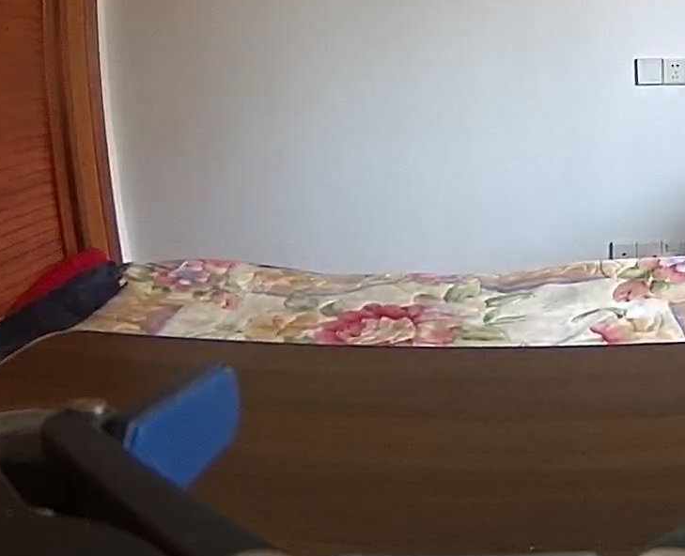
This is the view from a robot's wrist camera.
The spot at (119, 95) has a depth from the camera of 2.398 m.
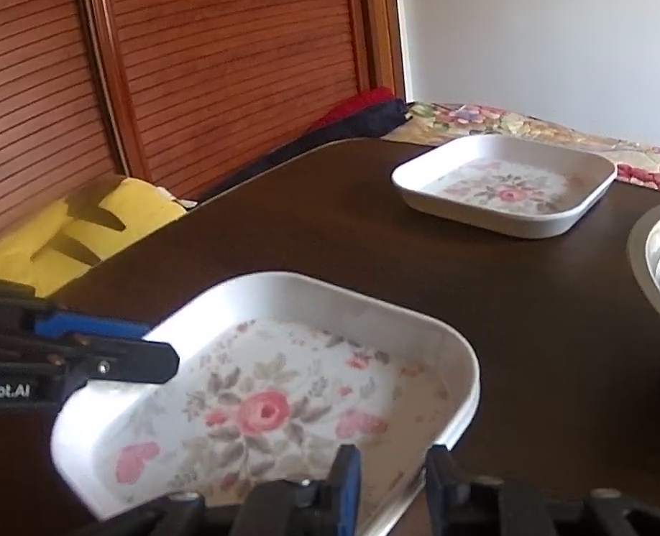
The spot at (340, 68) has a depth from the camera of 1.262 m.
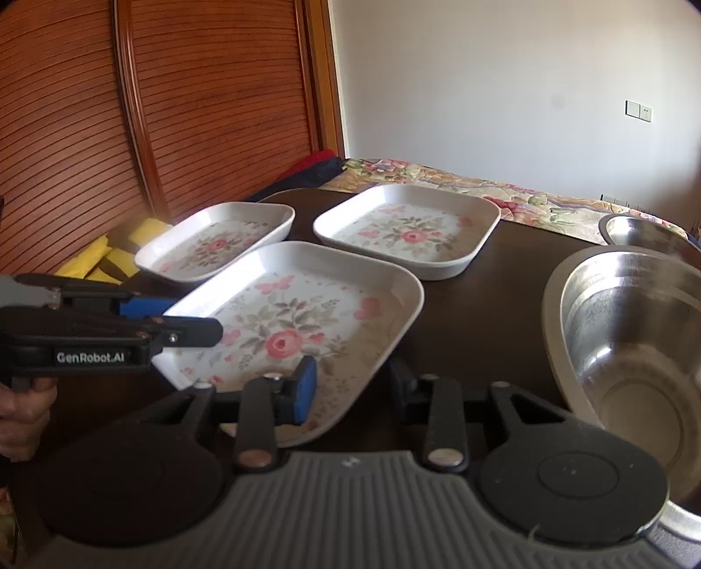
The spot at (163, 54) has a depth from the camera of 0.560 m.
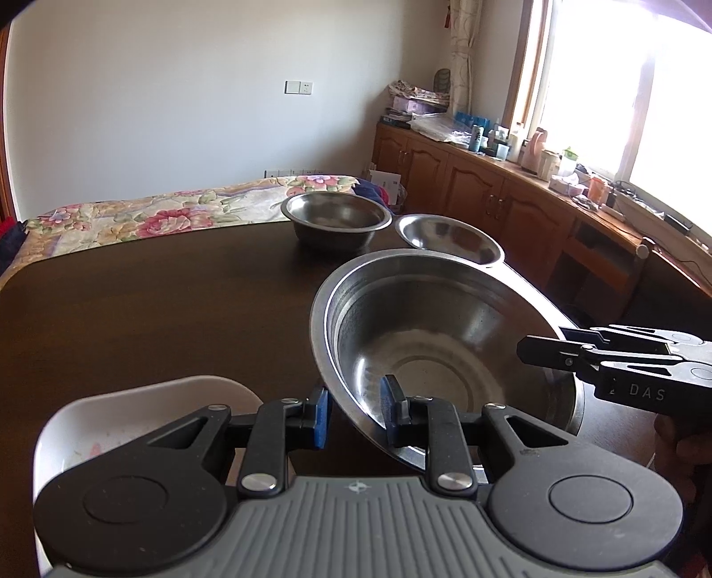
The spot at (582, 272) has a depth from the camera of 1.256 m.
